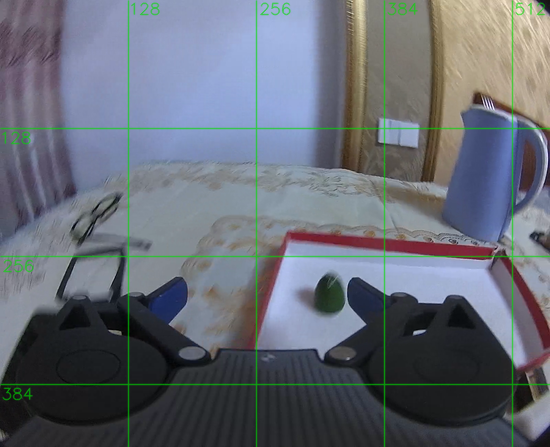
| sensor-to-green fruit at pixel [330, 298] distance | 9 in. |
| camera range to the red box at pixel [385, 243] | 11 in. |
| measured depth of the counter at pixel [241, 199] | 19 in. |
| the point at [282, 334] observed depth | 8 in. |
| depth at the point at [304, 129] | 36 in. |
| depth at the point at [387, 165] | 34 in. |
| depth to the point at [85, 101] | 32 in. |
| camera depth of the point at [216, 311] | 9 in. |
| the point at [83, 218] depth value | 15 in. |
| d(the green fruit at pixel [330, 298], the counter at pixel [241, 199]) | 11 in. |
